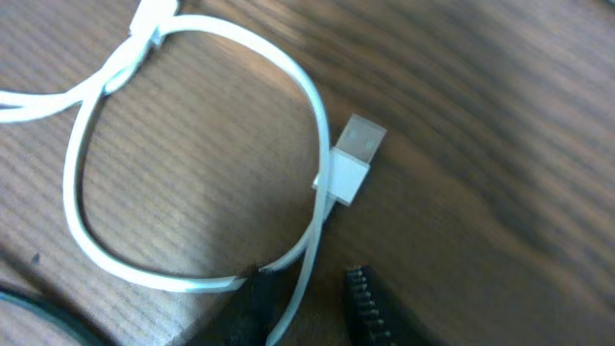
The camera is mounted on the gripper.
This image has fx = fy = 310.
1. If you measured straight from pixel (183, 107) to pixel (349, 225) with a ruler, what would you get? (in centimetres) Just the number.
7.0
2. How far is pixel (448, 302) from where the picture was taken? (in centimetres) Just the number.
9.9
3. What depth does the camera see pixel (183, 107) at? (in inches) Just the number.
4.3
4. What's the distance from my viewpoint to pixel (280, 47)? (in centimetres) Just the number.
11.3
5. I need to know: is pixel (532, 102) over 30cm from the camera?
No
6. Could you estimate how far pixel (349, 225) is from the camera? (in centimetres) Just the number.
10.3
